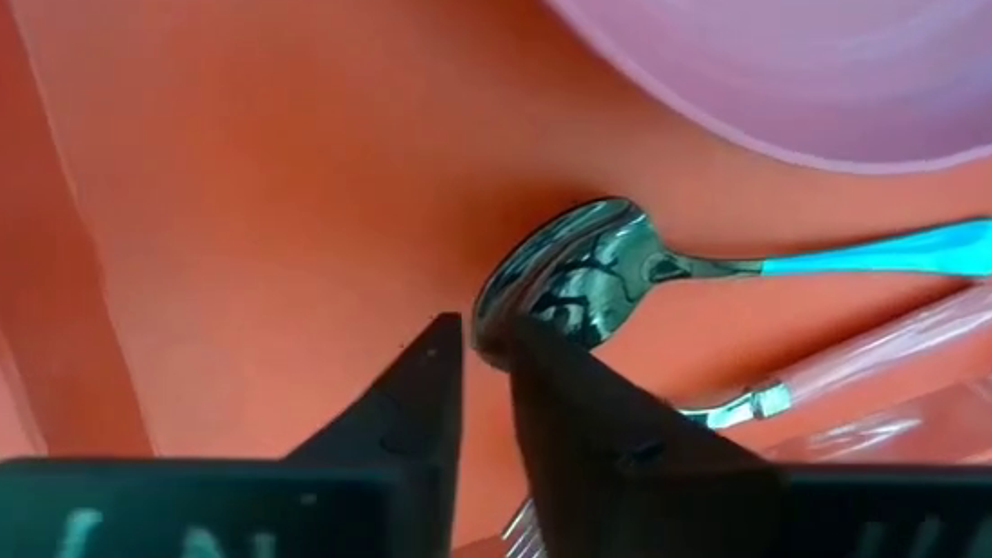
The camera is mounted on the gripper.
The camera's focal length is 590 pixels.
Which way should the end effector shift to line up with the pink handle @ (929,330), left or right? Right, no doubt.
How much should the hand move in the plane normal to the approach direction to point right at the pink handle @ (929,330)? Shift 15.6 cm to the right and 3.9 cm down.
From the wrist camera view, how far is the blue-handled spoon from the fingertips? That's about 2.8 cm.
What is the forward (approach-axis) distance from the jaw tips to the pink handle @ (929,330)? Around 7.8 cm to go.
